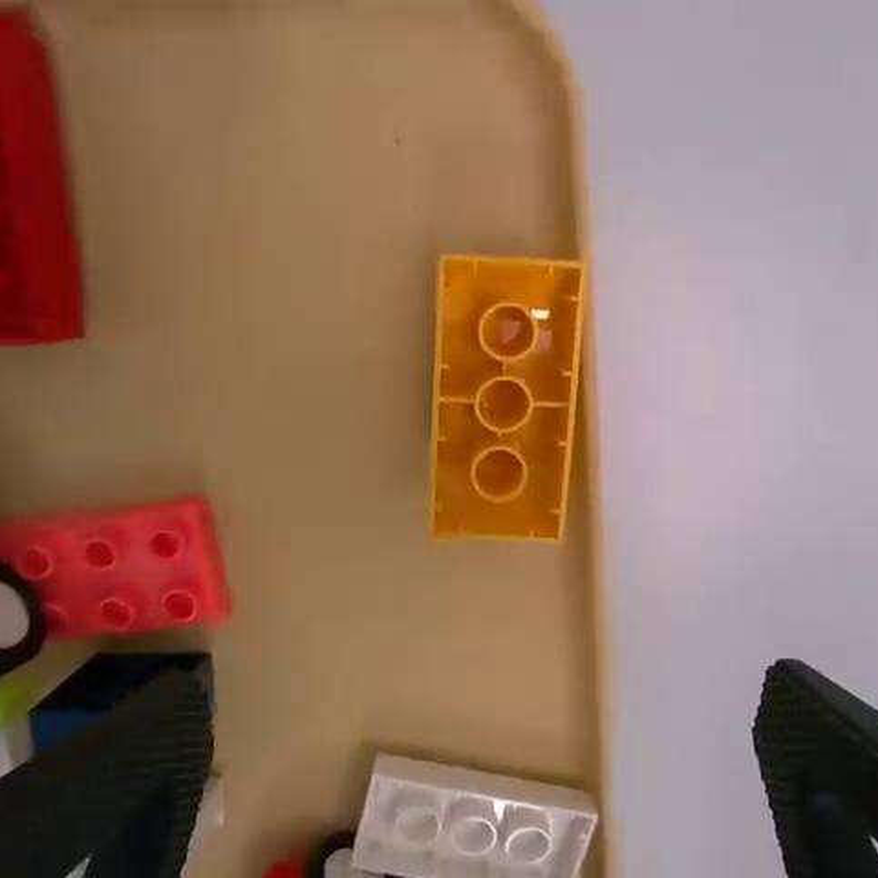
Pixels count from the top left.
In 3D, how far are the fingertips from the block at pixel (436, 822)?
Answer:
About 0.126 m straight-line.
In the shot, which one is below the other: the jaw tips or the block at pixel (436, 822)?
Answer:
The block at pixel (436, 822) appears below the jaw tips in the shot.
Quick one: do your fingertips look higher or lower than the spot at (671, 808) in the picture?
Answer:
In the picture, the fingertips appear higher than the spot at (671, 808).
